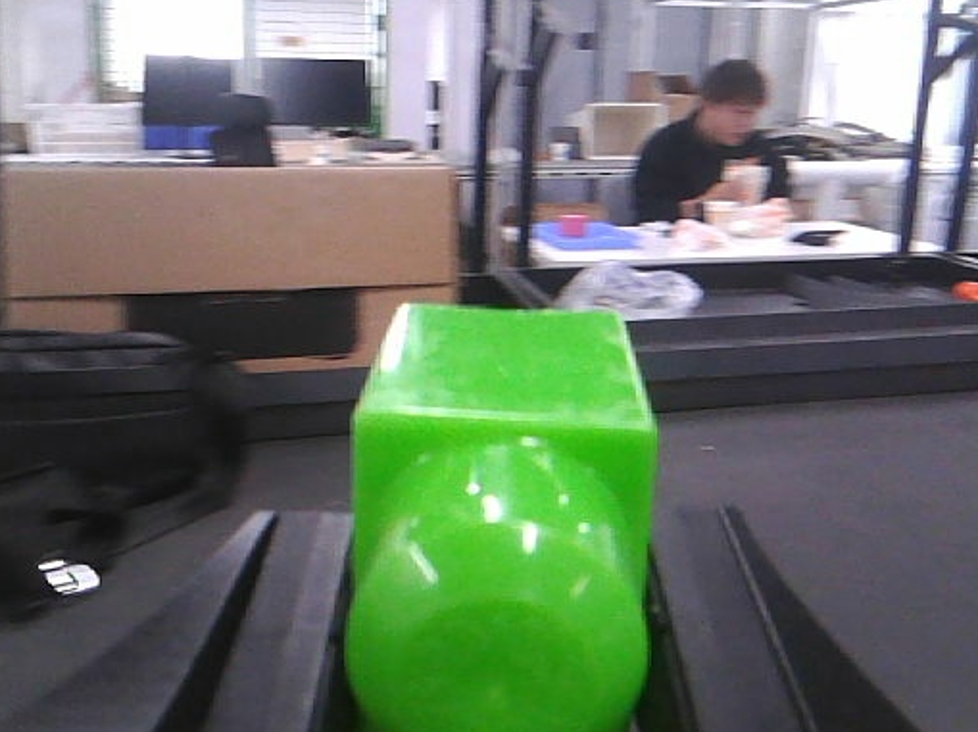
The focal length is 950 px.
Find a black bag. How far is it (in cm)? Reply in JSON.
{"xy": [52, 440], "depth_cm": 77.3}
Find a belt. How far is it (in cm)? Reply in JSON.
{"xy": [925, 515], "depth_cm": 83.5}
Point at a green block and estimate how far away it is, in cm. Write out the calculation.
Position in the image: (502, 515)
Edge pixels: (352, 553), (648, 562)
Size in pixels = sqrt((648 - 352)**2 + (562 - 553)**2) = 296 px
Actual size ~ 3.0 cm
Distance = focal length * actual size / size in pixels = 950 * 3.0 / 296 = 9.6 cm
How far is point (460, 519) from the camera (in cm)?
8.8
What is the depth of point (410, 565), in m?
0.087
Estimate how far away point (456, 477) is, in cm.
9.2
